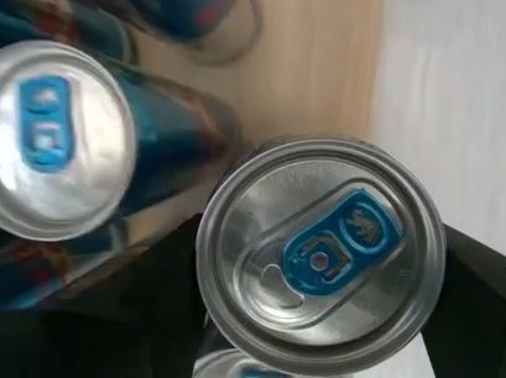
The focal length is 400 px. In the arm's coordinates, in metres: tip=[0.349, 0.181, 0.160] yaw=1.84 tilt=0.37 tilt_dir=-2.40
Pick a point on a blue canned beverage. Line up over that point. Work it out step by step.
Blue canned beverage: pixel (321, 247)
Going straight down, the gripper lands at: (298, 229)
Offset right in the picture ≈ 0.006 m
Offset up in the picture ≈ 0.000 m
Picture right, in the arm's axes = (cos(yaw), sin(yaw)) = (cos(1.84), sin(1.84)) = (-0.266, 0.964)
Picture up, in the arm's axes = (-sin(yaw), cos(yaw)) = (-0.964, -0.266)
Move = offset right × picture right + offset up × picture up = 0.006 × (-0.266, 0.964) + 0.000 × (-0.964, -0.266) = (-0.002, 0.006) m
Goal = tip + move = (0.349, 0.181) + (-0.002, 0.006) = (0.347, 0.187) m
Distance to move = √((-0.002)² + 0.006²) = 0.006 m
Lined up before the move (within 0.02 m)? 0.006 < 0.02, so yes
